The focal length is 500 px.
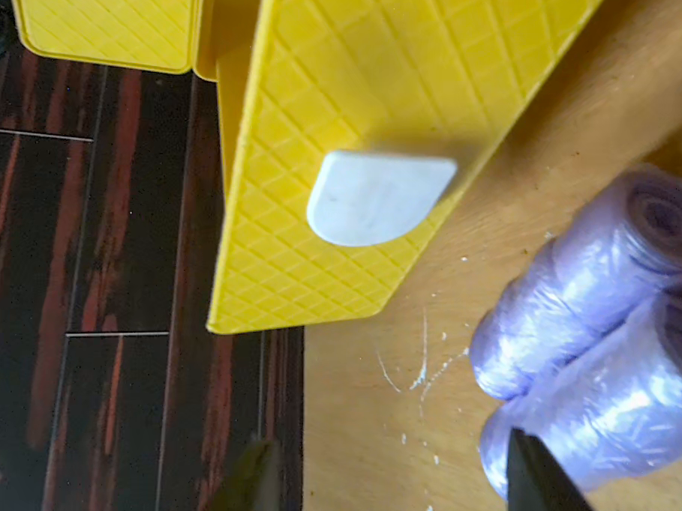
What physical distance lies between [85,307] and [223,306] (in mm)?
516

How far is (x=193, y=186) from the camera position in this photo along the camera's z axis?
680mm

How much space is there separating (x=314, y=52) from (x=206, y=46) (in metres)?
0.162

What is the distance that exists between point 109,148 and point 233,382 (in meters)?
0.319

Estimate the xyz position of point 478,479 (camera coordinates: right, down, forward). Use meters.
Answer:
(0.070, 0.103, 0.266)

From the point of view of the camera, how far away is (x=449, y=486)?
295mm

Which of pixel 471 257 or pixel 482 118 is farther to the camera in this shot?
pixel 471 257

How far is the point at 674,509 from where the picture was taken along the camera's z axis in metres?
0.162

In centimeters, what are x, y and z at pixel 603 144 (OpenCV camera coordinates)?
(10.1, -4.0, 18.2)

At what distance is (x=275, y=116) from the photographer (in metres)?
0.115

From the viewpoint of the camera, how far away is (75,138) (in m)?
0.645

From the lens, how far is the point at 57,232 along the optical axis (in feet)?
2.073

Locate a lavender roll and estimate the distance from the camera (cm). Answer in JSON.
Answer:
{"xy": [632, 404], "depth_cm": 13.8}

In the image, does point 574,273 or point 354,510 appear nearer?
point 574,273

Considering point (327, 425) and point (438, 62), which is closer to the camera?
point (438, 62)

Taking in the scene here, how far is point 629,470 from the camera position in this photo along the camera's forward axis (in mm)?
151

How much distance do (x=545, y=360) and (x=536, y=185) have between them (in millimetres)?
77

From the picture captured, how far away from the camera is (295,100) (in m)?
0.112
